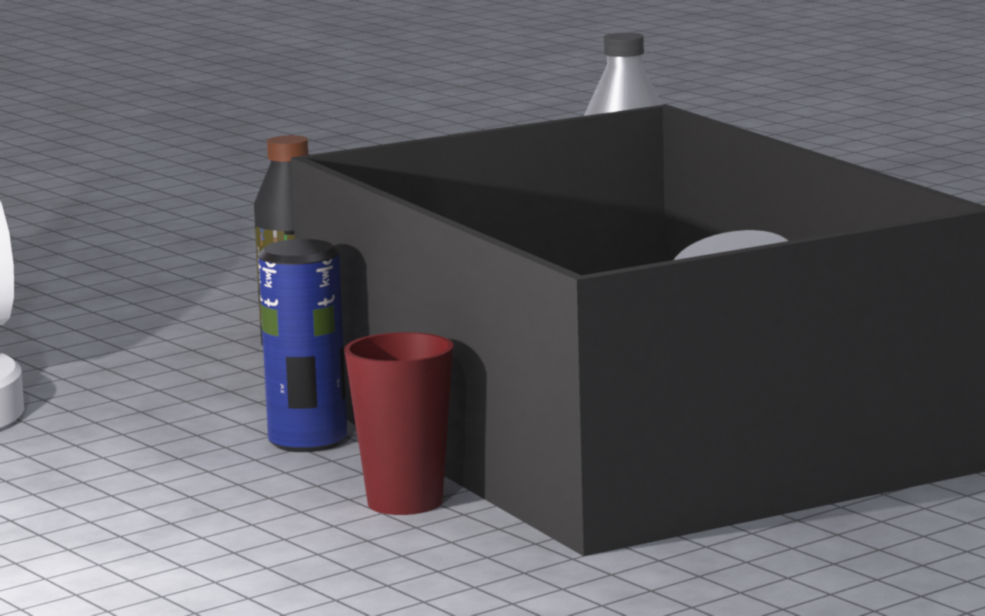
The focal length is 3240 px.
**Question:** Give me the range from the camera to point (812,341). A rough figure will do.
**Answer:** 197 centimeters.

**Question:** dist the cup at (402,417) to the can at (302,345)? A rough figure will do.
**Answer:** 15 centimeters.

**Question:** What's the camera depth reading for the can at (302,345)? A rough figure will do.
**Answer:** 211 centimeters.

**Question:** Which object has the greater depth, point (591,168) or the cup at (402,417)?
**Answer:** Point (591,168).

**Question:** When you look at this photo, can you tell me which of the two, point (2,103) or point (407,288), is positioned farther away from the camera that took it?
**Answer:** Point (2,103).

